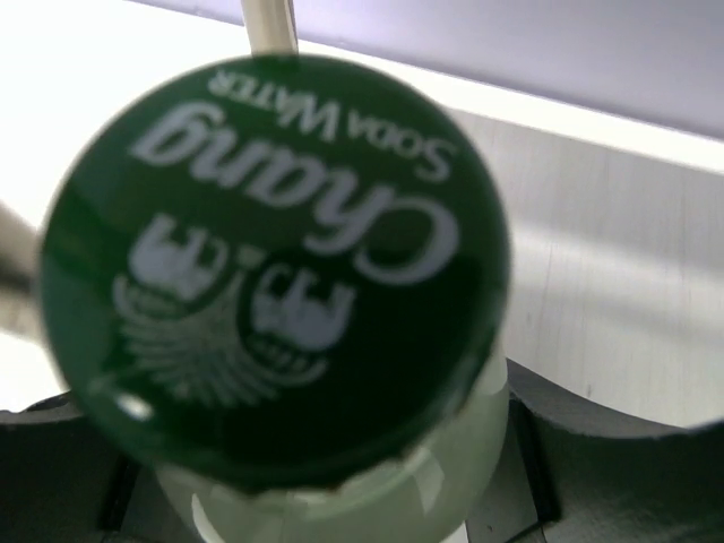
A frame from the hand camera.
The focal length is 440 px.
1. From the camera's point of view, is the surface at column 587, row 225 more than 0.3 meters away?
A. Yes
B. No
B
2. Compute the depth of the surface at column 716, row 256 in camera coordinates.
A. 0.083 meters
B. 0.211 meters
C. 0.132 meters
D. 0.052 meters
B
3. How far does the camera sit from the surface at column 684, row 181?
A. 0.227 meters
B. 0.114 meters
A
